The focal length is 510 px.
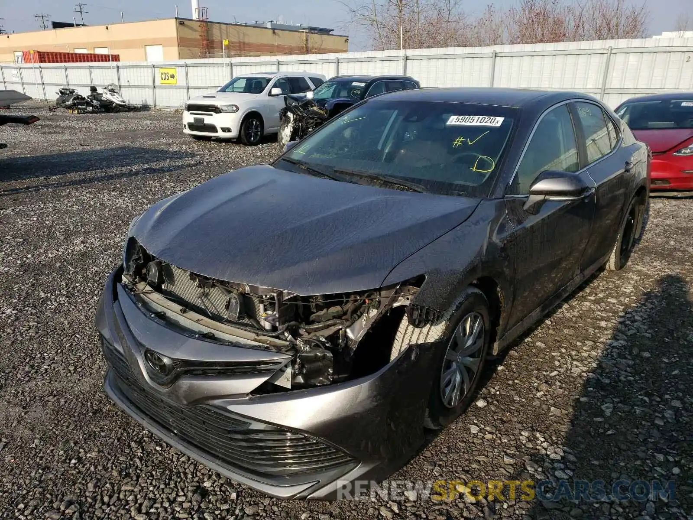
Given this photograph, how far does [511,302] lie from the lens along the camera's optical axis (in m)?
2.91

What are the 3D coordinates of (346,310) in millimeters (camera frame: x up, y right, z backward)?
(-214, 1, -2158)

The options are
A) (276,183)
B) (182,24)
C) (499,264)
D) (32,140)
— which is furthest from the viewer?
(182,24)

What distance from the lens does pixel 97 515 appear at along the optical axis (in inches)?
86.1

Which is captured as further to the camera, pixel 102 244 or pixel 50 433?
pixel 102 244

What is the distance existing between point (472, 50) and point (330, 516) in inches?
687

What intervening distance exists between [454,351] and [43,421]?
7.27 feet

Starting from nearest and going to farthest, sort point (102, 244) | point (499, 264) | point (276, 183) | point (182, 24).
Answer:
point (499, 264), point (276, 183), point (102, 244), point (182, 24)

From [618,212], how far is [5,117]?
9.77 m

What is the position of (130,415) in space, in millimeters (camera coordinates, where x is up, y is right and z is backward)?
(-757, -1052, -2498)

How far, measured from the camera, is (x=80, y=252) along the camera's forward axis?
17.6 ft

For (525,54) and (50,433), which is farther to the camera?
(525,54)

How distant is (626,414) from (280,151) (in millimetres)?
10421

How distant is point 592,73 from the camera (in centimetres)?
1520

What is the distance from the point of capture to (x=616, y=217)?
14.0ft

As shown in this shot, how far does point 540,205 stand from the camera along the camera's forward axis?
2.98m

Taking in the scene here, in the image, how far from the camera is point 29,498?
2270 mm

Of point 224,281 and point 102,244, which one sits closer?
point 224,281

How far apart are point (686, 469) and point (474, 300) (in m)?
1.27

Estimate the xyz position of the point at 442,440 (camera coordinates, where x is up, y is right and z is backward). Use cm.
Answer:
(-93, 50, -265)

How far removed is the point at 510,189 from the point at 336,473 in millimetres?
1784

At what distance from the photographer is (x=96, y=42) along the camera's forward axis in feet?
172

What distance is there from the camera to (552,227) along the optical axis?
3158 millimetres
